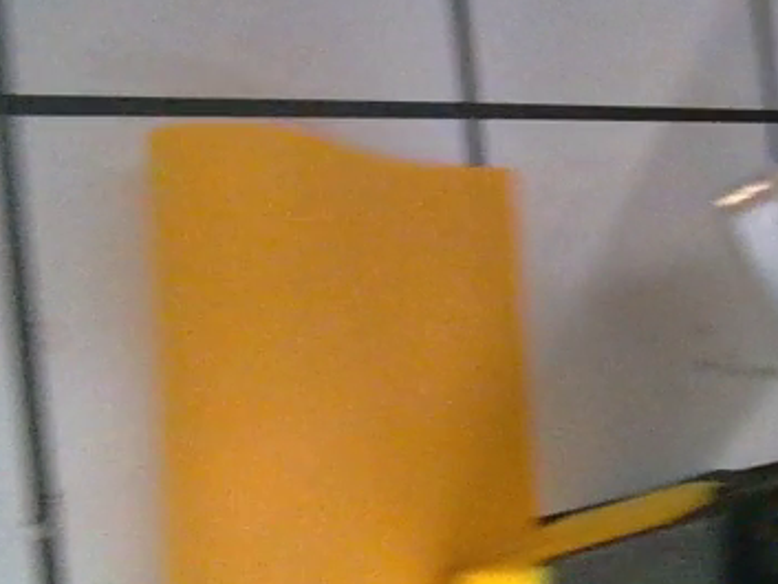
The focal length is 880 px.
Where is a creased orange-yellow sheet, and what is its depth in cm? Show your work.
Position in the image: (344, 391)
Opposite edges: (165, 494), (530, 472)
Apparent span = √((530 − 165)² + (494 − 472)²) = 366 px
Real span ≈ 8.3 cm
Depth = focal length × real span ÷ apparent span = 880 × 8.3 ÷ 366 = 20.0 cm
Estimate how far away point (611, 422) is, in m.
0.22
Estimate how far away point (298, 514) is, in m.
0.18
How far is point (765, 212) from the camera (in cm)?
15.7
